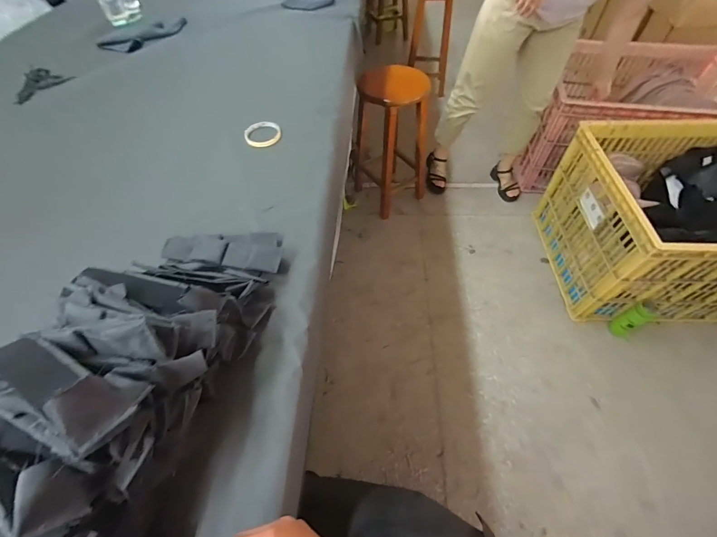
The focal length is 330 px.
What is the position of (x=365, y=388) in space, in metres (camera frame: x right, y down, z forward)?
(0.029, 0.464, 1.260)

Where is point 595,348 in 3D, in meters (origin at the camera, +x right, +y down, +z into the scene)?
(0.970, 0.328, 1.334)

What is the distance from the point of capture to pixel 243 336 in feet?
1.535

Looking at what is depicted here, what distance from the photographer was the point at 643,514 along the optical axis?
101.4cm

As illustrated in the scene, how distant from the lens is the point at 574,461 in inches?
43.38

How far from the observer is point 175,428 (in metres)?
0.353

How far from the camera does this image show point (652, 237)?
995 mm

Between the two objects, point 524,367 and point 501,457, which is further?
point 524,367

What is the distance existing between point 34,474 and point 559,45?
6.395 feet

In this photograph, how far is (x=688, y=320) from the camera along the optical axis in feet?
4.428

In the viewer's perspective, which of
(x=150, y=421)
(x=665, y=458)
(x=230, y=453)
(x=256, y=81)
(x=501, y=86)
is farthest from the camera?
(x=501, y=86)

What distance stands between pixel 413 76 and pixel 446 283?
0.920m

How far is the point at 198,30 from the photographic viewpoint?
119.6cm

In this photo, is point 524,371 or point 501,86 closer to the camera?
point 524,371

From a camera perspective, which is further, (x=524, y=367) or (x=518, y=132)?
(x=518, y=132)

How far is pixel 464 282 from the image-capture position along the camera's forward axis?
156.0cm

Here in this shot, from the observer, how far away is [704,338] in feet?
4.375

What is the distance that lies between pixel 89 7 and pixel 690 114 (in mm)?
2575

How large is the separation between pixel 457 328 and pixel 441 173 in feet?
3.161

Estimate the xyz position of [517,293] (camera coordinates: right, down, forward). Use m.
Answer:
(0.717, 0.111, 1.469)

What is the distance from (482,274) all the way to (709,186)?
1001mm

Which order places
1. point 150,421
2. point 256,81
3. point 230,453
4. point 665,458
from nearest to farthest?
point 150,421 → point 230,453 → point 256,81 → point 665,458

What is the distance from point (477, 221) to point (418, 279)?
56.0 centimetres
